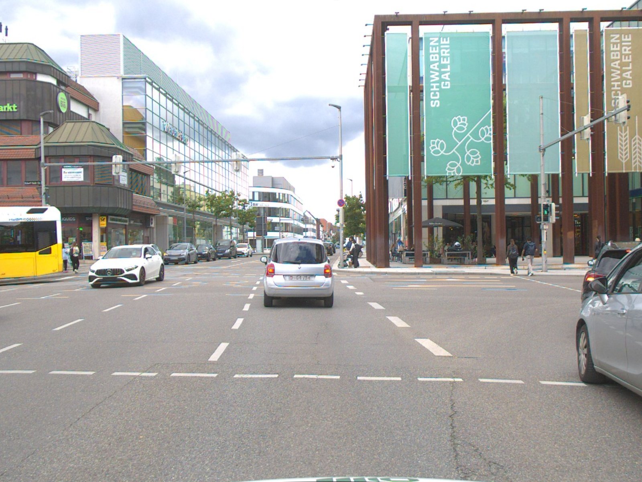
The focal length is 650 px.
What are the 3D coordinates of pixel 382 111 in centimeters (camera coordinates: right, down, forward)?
(328, -655, 3438)

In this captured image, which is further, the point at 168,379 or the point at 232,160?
the point at 232,160

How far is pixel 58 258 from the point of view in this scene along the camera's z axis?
29.6 metres

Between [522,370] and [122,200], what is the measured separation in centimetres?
4001

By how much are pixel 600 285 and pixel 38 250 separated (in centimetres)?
2716

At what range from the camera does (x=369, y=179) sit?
4468 centimetres

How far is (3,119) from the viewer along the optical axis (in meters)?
48.9

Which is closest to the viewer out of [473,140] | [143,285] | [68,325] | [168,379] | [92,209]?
[168,379]

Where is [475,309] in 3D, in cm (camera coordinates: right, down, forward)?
(355, 150, 1486)

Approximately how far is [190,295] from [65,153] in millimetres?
28779

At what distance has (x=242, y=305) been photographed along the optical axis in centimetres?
1523

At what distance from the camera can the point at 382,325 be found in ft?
38.4

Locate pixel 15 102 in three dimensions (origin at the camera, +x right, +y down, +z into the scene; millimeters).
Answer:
(-22704, -9829, 48603)

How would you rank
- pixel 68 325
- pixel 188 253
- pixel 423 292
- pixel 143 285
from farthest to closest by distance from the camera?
pixel 188 253 > pixel 143 285 > pixel 423 292 > pixel 68 325

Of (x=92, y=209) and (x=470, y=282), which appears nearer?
(x=470, y=282)

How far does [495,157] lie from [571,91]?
16.8 feet

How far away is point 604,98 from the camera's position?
3398cm

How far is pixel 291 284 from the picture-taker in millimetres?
14506

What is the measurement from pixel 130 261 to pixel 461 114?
19.4 m

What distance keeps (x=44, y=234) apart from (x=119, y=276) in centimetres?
852

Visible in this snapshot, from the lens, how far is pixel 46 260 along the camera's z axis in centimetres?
2933

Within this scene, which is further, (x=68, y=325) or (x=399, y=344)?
(x=68, y=325)

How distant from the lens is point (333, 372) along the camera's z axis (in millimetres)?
7573
